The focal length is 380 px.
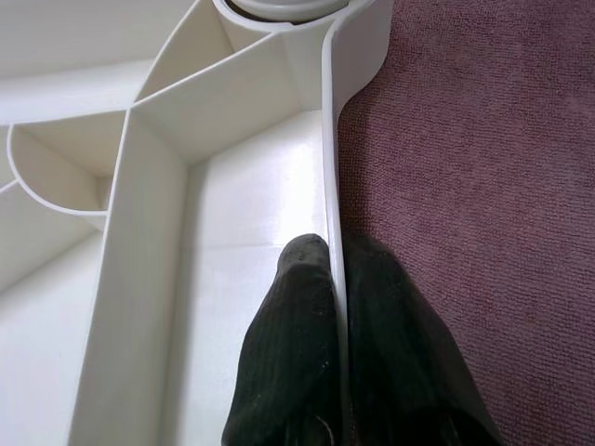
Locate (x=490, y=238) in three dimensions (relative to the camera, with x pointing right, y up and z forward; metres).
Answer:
(0.056, -0.004, 0.110)

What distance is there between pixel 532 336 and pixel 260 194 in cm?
9.4

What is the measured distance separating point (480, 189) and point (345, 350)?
7.8cm

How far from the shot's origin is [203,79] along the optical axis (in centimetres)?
12.2

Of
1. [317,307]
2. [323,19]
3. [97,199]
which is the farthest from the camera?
[97,199]

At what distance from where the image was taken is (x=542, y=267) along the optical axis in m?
0.10

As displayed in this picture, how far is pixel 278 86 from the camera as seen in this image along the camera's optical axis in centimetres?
12.9

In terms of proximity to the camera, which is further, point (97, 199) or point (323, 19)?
point (97, 199)

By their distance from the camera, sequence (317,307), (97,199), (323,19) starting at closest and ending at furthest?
(317,307), (323,19), (97,199)

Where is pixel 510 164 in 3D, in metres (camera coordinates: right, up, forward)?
(0.066, 0.018, 0.118)

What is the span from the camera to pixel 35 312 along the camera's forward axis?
156mm

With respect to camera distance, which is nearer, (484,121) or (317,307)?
(317,307)

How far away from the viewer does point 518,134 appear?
12.1 cm

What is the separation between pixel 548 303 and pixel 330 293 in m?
0.07

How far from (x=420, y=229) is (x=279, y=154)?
0.06m

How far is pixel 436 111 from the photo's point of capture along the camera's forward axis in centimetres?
13.0

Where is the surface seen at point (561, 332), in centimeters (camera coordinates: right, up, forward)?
(6.7, -2.8, 9.6)

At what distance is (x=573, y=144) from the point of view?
11.6 centimetres

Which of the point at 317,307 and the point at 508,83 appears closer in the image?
the point at 317,307

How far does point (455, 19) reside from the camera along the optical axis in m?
0.14

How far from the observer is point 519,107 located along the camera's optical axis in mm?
124

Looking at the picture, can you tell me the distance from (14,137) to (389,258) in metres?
0.14

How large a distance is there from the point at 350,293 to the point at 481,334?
0.05 meters
